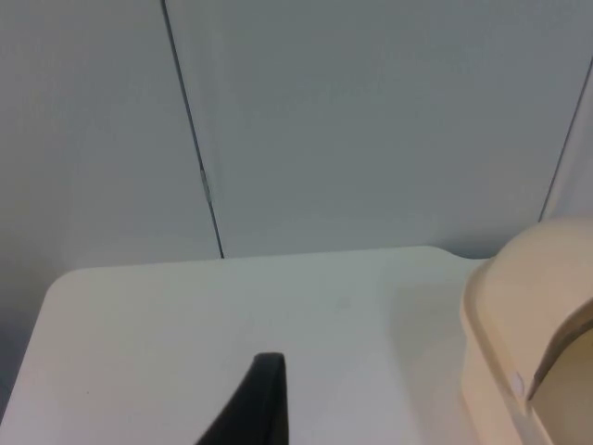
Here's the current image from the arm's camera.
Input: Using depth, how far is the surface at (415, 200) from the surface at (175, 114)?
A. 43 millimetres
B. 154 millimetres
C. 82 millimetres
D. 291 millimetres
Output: D. 291 millimetres
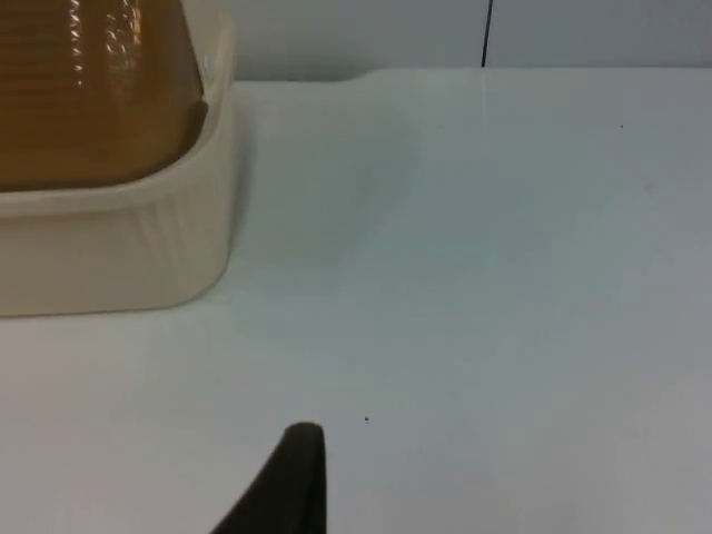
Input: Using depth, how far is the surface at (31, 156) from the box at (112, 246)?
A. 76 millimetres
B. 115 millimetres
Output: A. 76 millimetres
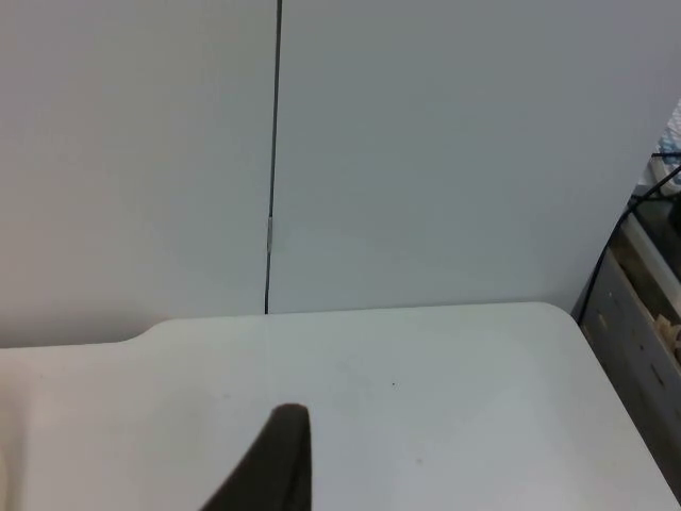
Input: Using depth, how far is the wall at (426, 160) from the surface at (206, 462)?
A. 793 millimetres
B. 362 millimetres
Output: B. 362 millimetres
